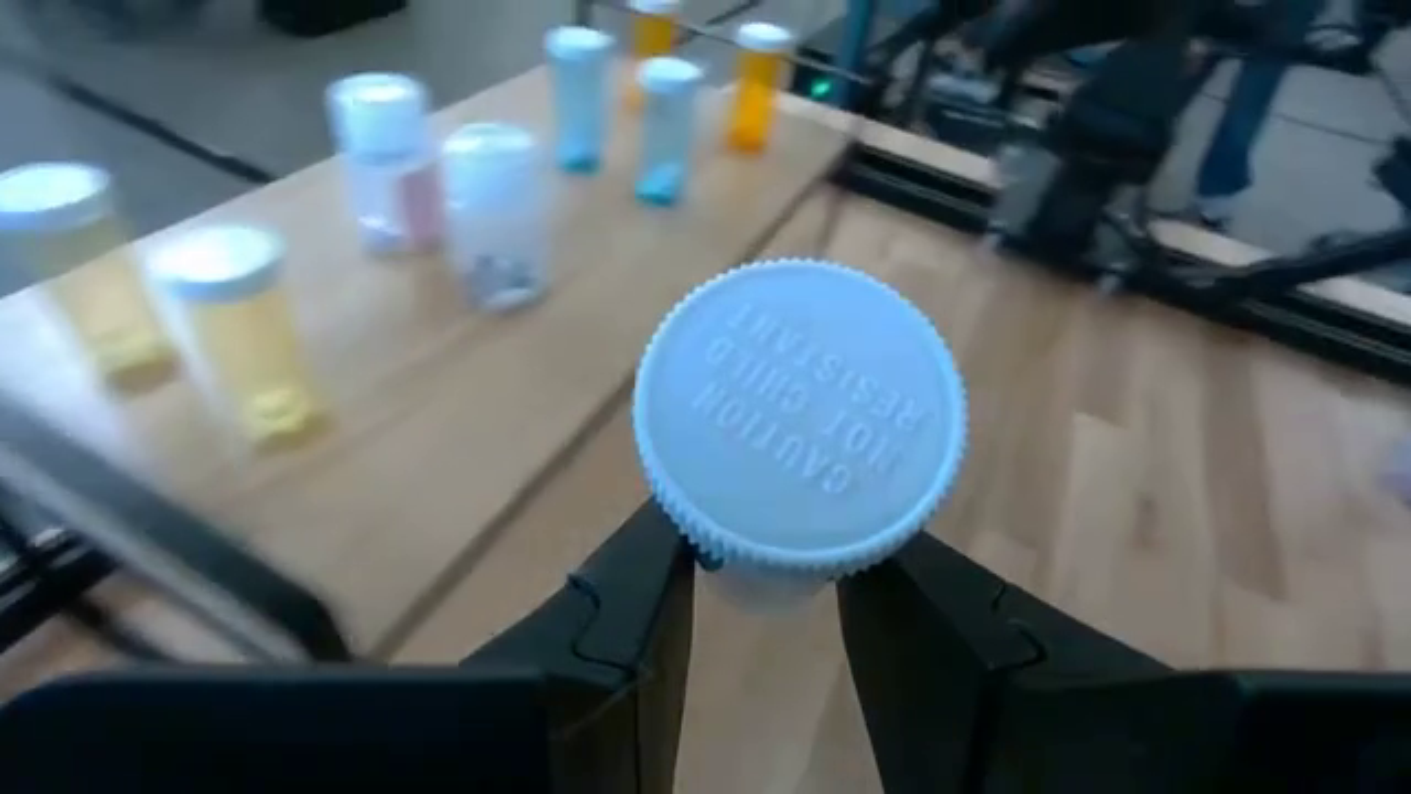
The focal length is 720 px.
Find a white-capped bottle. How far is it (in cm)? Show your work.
Pixel: (380, 124)
Edge pixels: (372, 74), (401, 253)
Apparent size = √((401 - 372)² + (253 - 74)²) = 181 px
Real size ≈ 6.6 cm
Distance from the camera = focal length · real size / apparent size = 720 · 6.6 / 181 = 26.3 cm
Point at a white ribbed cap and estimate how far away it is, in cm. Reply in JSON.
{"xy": [761, 36], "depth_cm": 36.9}
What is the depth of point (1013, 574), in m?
0.398
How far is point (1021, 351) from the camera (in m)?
0.549
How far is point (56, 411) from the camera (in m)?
0.211
